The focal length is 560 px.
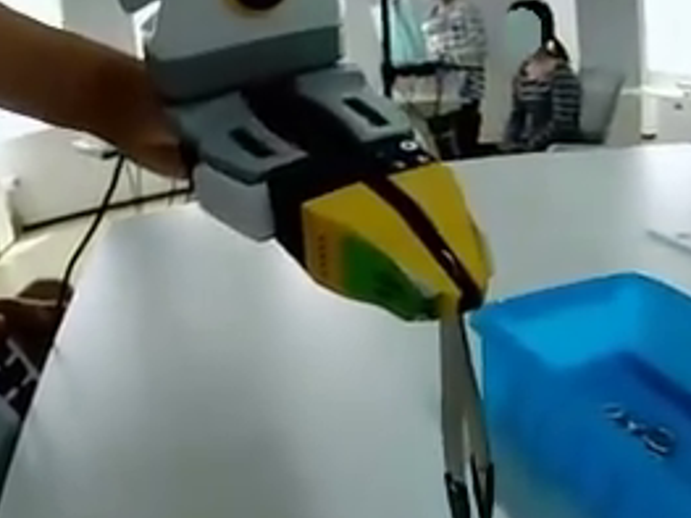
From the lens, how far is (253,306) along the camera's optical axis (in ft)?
1.434

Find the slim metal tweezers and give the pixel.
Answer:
[458, 411]

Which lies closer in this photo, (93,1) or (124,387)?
(124,387)

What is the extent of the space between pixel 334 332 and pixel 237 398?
0.298 ft

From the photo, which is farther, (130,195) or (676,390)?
(130,195)

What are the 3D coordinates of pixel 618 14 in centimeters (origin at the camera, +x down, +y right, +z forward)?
(-205.1, 214.6, 380.5)

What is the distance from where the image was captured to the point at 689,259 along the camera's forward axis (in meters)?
0.442

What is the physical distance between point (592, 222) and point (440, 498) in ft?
1.422

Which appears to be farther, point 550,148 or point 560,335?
point 550,148

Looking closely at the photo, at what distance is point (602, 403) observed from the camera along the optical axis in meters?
0.261

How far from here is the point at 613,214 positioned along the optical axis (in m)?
0.580

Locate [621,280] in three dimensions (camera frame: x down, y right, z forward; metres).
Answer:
(0.009, 0.159, 0.294)

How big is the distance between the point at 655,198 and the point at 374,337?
1.588ft

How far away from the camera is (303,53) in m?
0.211

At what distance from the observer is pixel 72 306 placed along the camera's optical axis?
483 millimetres

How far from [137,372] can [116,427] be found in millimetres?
63

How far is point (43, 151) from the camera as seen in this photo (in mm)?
4074

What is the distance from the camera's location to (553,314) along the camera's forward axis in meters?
0.281
